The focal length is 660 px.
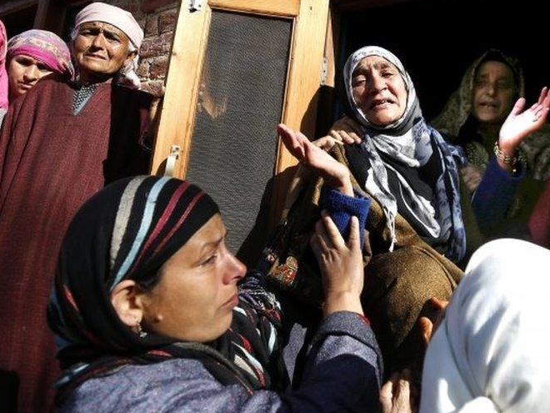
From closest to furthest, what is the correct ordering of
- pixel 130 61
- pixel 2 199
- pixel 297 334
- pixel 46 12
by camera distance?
pixel 297 334 < pixel 2 199 < pixel 130 61 < pixel 46 12

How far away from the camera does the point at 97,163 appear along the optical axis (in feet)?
7.95

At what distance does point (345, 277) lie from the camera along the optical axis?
162 centimetres

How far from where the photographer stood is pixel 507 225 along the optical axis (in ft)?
7.41

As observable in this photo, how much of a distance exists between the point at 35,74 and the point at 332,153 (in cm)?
168

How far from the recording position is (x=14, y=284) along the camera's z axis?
2159mm

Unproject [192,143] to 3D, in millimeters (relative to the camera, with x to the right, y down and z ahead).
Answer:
(-322, -249, 2571)

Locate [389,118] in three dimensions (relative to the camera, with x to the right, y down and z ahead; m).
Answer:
(0.42, -0.33, 2.44)

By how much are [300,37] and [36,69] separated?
1.36 m

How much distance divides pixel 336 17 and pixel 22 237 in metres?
1.88

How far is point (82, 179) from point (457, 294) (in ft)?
5.22

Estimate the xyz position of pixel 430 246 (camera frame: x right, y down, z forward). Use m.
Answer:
(0.50, 0.13, 2.12)

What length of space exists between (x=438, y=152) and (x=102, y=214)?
5.14 feet

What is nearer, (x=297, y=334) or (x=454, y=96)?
(x=297, y=334)

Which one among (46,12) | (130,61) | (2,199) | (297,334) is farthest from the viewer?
(46,12)

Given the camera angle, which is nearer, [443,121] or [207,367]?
[207,367]

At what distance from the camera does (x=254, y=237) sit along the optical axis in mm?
2528

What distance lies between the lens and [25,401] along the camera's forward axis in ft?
6.59

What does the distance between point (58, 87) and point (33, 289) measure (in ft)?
2.84

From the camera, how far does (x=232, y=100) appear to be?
267 centimetres

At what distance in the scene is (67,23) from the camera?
186 inches

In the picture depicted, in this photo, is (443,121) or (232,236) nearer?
(232,236)

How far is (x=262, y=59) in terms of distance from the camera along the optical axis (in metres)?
2.73
